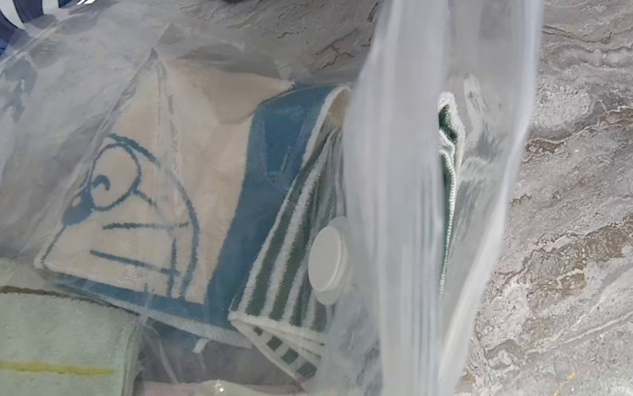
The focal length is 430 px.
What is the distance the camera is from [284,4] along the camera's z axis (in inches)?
18.07

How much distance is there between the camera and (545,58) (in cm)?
36.4

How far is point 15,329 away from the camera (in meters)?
0.41

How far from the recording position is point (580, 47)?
1.174ft

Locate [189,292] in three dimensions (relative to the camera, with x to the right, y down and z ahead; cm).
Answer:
(-9.8, 7.5, 38.2)

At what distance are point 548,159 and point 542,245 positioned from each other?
0.236ft

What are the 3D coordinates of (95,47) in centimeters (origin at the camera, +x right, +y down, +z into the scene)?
(-20.7, -13.5, 50.7)

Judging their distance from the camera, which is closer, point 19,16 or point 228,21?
point 228,21

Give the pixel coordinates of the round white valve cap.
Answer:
(329, 264)

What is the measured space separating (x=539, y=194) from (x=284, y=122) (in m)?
0.23

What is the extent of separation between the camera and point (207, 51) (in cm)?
46.6

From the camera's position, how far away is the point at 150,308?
0.39 meters

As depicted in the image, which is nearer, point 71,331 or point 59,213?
point 71,331

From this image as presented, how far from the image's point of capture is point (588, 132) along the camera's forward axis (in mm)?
330

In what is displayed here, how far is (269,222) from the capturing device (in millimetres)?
377

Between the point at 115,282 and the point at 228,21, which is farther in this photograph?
the point at 228,21

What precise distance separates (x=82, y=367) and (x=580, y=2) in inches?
20.57

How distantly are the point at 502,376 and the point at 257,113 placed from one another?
29.6 cm
